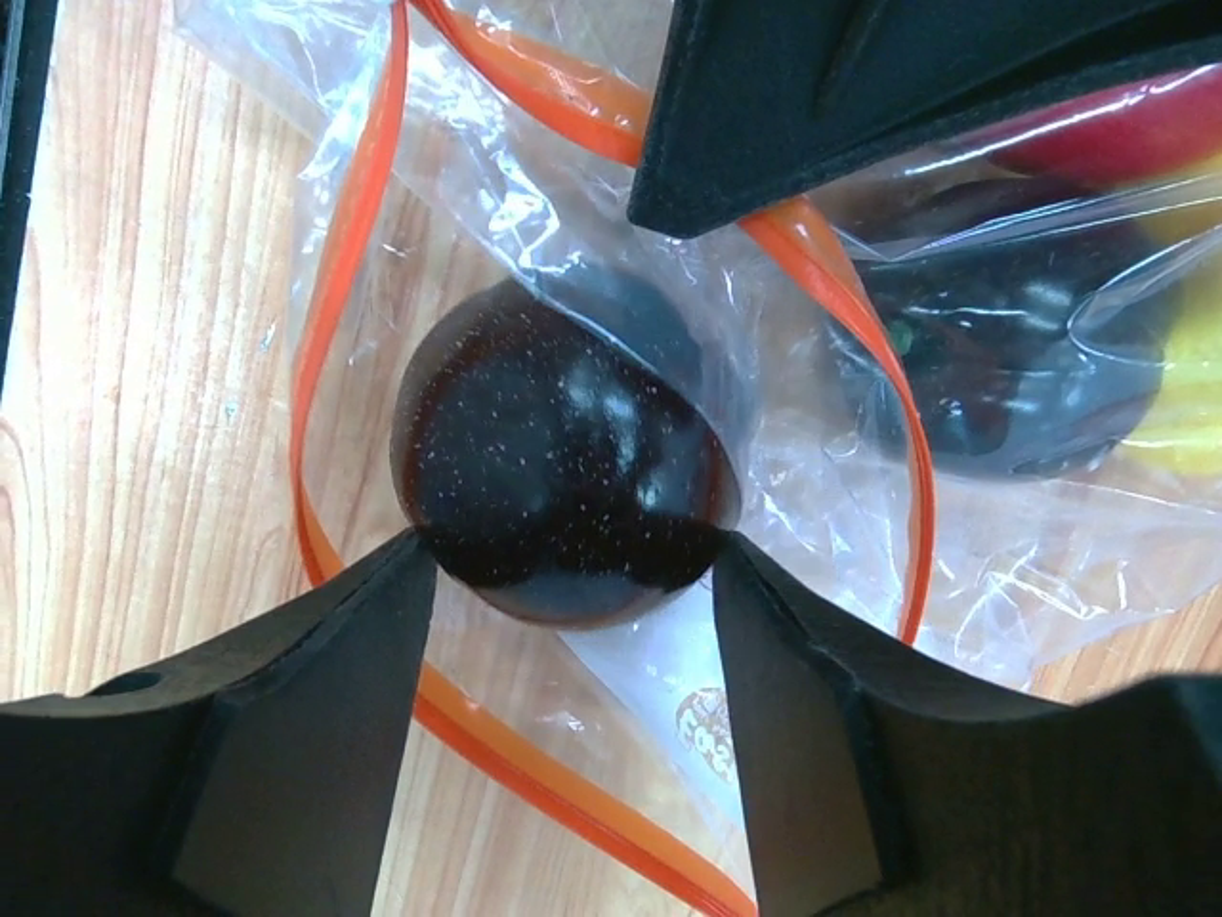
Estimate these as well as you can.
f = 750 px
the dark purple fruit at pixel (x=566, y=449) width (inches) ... 2.1
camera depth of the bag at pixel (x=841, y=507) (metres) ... 0.193
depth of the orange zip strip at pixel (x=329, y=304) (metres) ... 0.152
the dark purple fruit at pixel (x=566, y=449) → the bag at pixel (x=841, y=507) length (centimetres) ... 9.9
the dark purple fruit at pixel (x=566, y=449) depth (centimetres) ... 12.3
